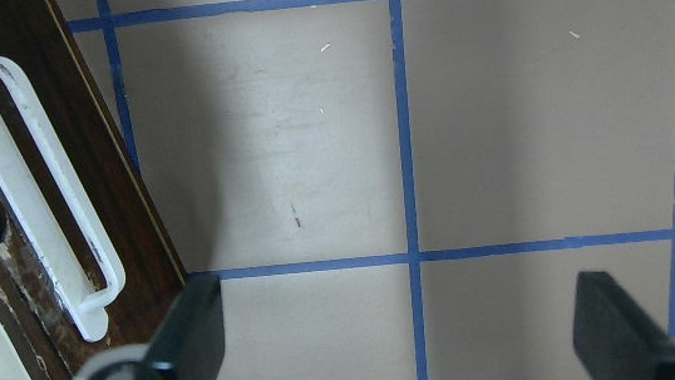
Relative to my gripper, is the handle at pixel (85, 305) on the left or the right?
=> Left
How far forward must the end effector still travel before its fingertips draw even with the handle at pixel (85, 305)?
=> Approximately 179 mm
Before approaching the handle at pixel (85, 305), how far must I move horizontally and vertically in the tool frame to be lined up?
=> 181 mm to the left / 102 mm down
